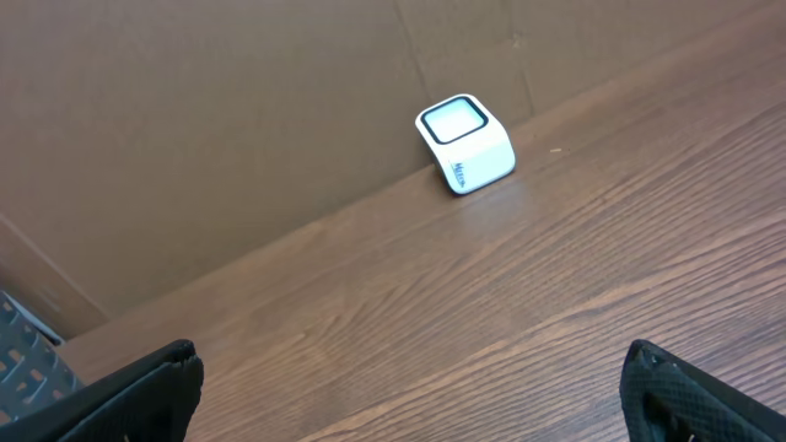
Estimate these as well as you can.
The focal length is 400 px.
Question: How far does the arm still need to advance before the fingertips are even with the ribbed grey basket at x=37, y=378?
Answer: It's 13.5 cm.

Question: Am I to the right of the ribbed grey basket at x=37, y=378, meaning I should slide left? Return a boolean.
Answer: true

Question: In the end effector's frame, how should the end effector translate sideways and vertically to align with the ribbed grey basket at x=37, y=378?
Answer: It's 25.7 cm to the left and 15.4 cm down in the gripper's frame.

